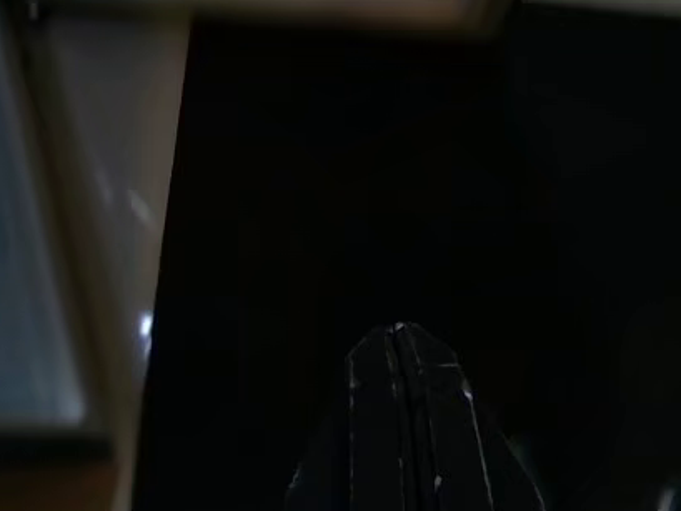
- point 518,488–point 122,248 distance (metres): 0.656
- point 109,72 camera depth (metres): 0.741
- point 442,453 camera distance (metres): 0.077
